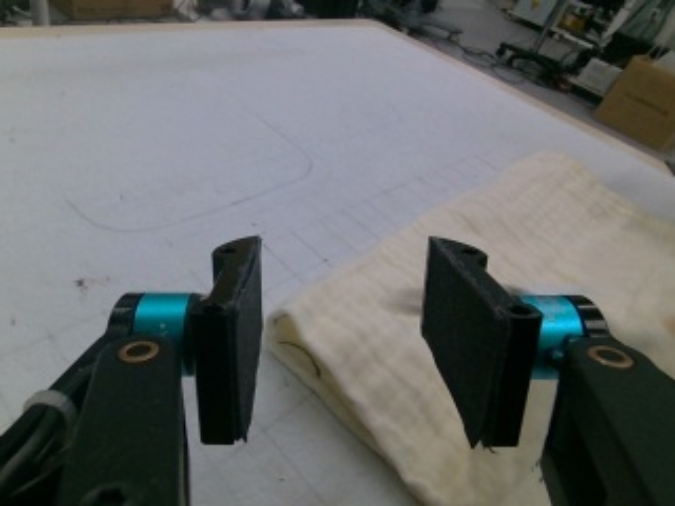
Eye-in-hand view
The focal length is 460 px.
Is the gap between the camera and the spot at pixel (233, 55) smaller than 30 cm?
nope
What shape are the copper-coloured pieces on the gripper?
They are round rings.
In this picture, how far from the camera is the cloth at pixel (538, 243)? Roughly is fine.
28 cm
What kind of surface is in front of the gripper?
It is a broad, flat white tabletop with faint lines drawn on it.
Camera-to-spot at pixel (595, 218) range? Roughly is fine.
32 cm
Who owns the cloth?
I can't tell from the photo who owns it.
